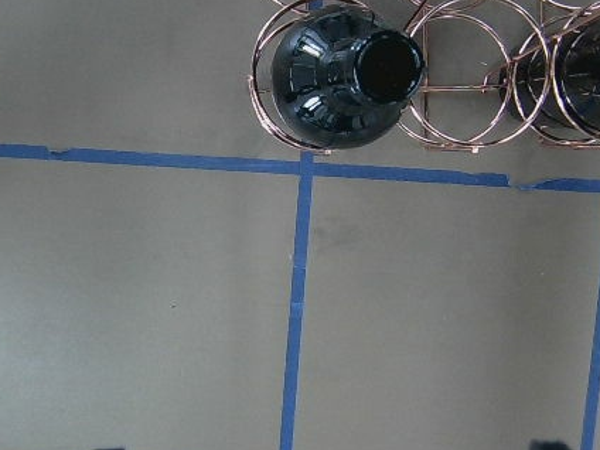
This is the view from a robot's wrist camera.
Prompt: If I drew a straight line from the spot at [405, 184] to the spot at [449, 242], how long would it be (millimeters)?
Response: 56 mm

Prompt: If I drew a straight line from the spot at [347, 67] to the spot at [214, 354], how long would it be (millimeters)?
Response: 311 mm

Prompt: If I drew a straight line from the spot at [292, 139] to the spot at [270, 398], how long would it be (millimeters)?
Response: 223 mm

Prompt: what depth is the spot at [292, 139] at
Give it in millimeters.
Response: 377 mm

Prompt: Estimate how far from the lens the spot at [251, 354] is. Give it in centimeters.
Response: 50 cm

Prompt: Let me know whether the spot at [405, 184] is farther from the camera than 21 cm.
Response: yes

